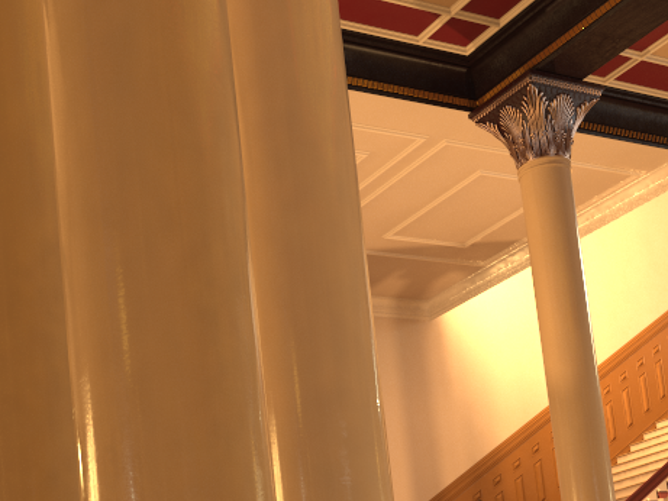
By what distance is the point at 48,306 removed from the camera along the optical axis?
9.80 feet

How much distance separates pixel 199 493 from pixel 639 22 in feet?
22.2

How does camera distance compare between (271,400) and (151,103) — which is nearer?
(151,103)

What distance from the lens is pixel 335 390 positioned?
3320 millimetres

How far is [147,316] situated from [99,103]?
404 mm

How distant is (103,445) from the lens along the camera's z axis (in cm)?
215

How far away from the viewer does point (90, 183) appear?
231 cm

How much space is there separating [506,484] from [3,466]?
1190 centimetres

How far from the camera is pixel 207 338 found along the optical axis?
7.24ft

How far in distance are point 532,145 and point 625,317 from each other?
785 cm

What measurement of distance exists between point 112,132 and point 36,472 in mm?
900

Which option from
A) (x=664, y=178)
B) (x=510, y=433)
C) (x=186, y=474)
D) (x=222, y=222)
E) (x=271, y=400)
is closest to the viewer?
(x=186, y=474)

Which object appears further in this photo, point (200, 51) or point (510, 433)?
point (510, 433)

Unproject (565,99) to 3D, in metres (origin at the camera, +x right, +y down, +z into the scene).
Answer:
(1.54, -0.98, 8.84)

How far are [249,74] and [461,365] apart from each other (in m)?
11.1

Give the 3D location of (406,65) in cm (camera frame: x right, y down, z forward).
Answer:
(47, -119, 889)

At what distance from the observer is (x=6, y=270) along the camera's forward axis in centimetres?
298

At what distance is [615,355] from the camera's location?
51.8ft

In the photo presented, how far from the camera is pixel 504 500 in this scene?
14.1 m

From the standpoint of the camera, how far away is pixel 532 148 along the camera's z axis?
346 inches

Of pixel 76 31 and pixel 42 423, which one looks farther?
pixel 42 423

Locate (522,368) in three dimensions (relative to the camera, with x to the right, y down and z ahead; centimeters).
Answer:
(224, 138, 1494)

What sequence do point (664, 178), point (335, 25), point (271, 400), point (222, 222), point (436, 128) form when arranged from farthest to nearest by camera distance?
point (664, 178)
point (436, 128)
point (335, 25)
point (271, 400)
point (222, 222)
